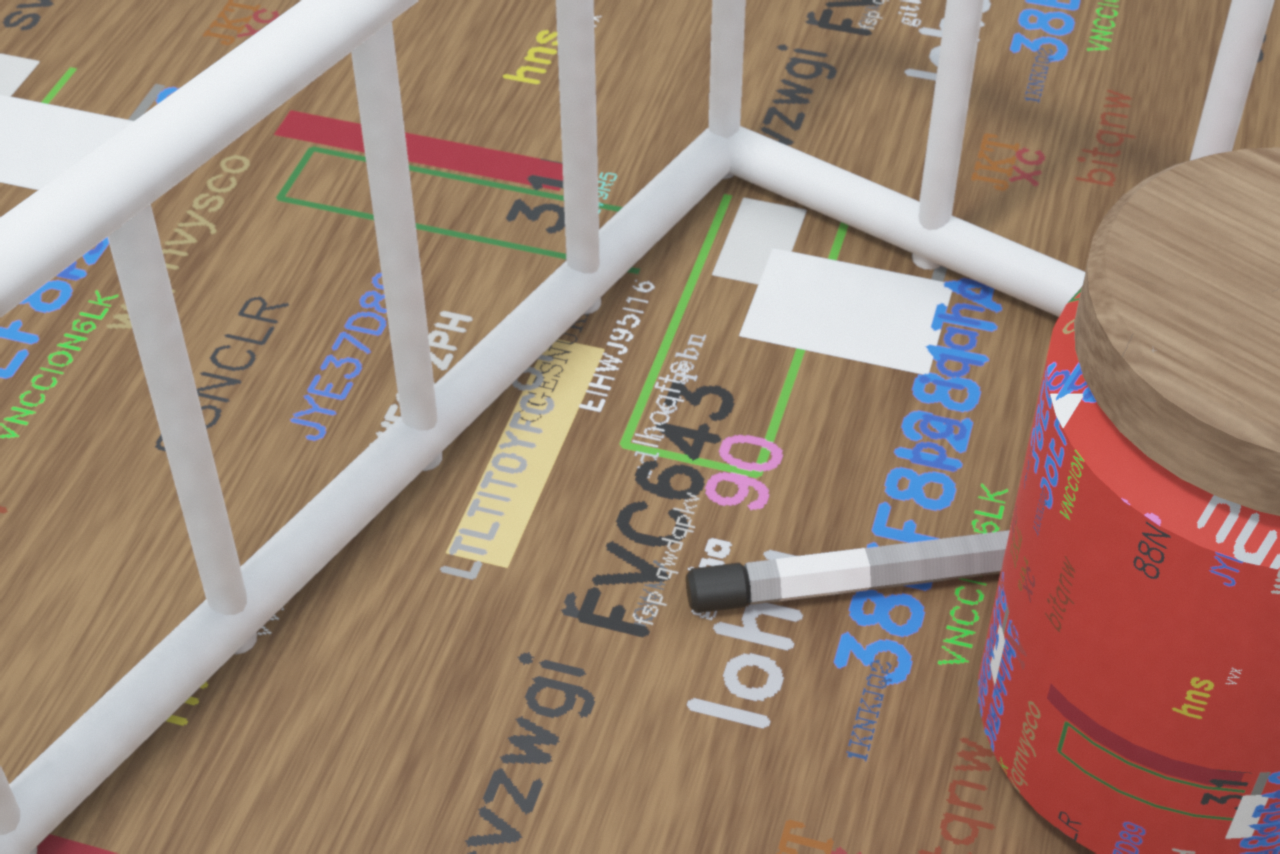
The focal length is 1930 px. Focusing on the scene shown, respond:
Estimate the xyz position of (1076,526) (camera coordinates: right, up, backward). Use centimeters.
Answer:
(6.0, -1.4, -26.6)

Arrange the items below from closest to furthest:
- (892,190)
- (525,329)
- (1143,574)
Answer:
1. (1143,574)
2. (525,329)
3. (892,190)

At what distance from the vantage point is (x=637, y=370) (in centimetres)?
38.5

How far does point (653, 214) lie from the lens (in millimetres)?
401

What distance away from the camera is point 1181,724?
10.77 inches

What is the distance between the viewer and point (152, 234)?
0.270 metres

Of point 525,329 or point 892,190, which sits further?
point 892,190

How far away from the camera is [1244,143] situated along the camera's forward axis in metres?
0.433

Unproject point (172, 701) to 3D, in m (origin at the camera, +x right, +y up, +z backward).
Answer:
(-0.078, -0.046, -0.322)

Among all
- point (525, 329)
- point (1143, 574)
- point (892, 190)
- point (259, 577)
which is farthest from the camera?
point (892, 190)

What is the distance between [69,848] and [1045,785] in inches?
6.17

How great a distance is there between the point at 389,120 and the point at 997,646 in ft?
0.419

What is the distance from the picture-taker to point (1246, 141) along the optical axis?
43.4 cm

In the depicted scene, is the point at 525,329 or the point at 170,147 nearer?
the point at 170,147

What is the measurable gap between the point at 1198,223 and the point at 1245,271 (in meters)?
0.010

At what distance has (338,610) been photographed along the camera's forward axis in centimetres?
34.5

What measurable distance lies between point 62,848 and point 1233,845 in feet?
0.605

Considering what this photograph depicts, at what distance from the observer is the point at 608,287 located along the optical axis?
39.4 centimetres

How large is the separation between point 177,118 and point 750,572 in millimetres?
131

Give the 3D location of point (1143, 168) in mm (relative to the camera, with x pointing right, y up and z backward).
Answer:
(111, 57, -427)

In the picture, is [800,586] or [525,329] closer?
[800,586]

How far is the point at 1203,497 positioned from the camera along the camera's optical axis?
24.8 cm

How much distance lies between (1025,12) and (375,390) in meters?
0.193
